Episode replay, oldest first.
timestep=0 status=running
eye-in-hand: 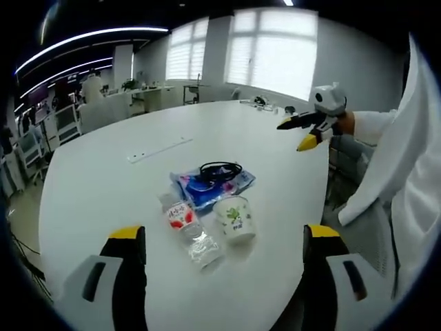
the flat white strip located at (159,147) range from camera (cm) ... 54.2
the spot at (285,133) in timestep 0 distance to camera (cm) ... 84.1
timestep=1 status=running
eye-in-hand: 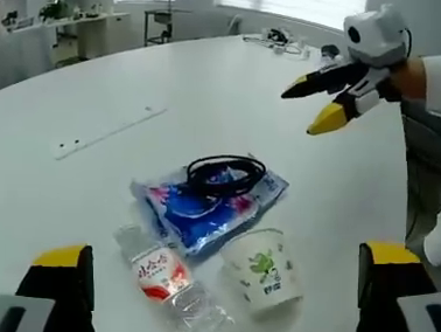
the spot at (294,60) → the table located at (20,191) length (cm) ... 129.0
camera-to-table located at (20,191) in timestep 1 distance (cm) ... 31.2
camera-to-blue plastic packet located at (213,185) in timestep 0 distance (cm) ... 35.6
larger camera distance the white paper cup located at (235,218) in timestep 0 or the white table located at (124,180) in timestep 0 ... white table
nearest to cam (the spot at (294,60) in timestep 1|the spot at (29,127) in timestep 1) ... spot at (29,127) in timestep 1
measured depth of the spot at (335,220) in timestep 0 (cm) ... 27.1
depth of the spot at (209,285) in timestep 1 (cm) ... 25.9
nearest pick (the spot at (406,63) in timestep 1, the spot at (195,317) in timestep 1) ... spot at (195,317) in timestep 1
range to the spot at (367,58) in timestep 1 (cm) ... 25.7
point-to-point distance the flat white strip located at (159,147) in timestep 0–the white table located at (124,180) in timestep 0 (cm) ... 21.8
